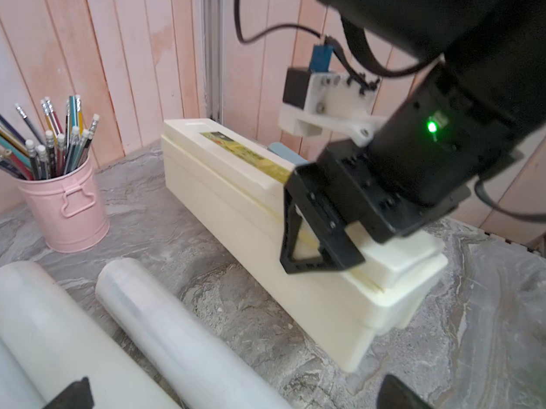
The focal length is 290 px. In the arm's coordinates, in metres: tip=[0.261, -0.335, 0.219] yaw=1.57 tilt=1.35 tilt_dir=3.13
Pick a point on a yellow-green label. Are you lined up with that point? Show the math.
Yellow-green label: pixel (239, 149)
Going straight down, the gripper lands: below the image
Offset right in the image ≈ 0.009 m
Offset up in the image ≈ 0.264 m
Image right, in the arm's axes = (cos(yaw), sin(yaw)) = (cos(1.57), sin(1.57)) = (0.001, 1.000)
Image up, in the arm's axes = (-sin(yaw), cos(yaw)) = (-1.000, 0.001)
Move = offset right × image right + offset up × image up = 0.009 × (0.001, 1.000) + 0.264 × (-1.000, 0.001) = (-0.264, 0.009) m
Goal = tip + move = (0.261, -0.335) + (-0.264, 0.009) = (-0.003, -0.326) m
Length of the move = √((-0.264)² + 0.009²) = 0.264 m
Lined up (within 0.02 m)? 0.264 ≥ 0.02, so no
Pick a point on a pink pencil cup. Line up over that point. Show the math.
Pink pencil cup: pixel (65, 200)
Going straight down, the gripper lands: below the image
Offset right in the image ≈ -0.204 m
Offset up in the image ≈ 0.255 m
Image right, in the arm's axes = (cos(yaw), sin(yaw)) = (cos(1.57), sin(1.57)) = (0.001, 1.000)
Image up, in the arm's axes = (-sin(yaw), cos(yaw)) = (-1.000, 0.001)
Move = offset right × image right + offset up × image up = -0.204 × (0.001, 1.000) + 0.255 × (-1.000, 0.001) = (-0.255, -0.204) m
Goal = tip + move = (0.261, -0.335) + (-0.255, -0.204) = (0.006, -0.539) m
Length of the move = √((-0.255)² + (-0.204)²) = 0.327 m
Lined up already (within 0.02 m)? 0.327 ≥ 0.02, so no
